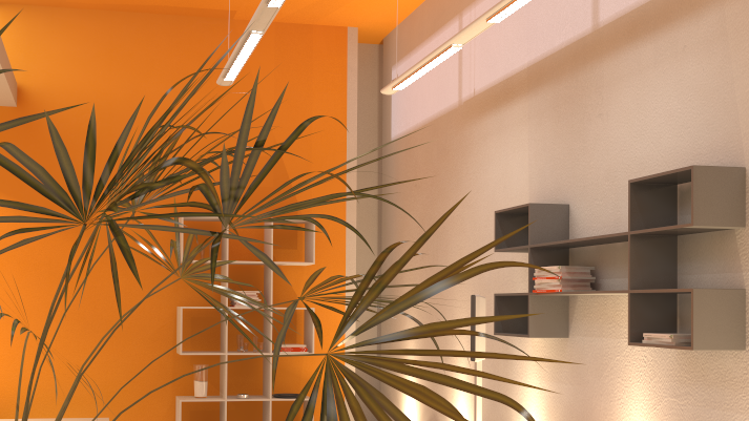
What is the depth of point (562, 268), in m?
5.24
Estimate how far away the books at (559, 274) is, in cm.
525.4
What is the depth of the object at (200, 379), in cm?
817.5
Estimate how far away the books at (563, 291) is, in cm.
523.9
